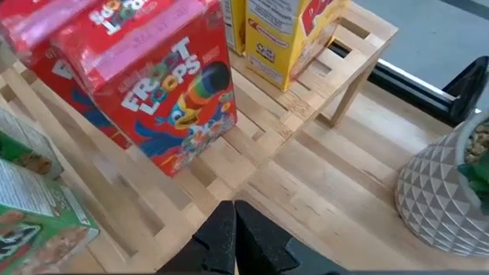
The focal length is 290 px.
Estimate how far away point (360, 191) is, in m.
0.372
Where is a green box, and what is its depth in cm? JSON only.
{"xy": [4, 223], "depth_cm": 14.2}
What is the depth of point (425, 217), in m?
0.301
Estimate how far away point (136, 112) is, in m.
0.151
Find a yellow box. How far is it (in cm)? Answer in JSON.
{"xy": [291, 25], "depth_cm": 17.6}
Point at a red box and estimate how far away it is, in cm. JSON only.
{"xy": [142, 48], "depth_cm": 12.6}
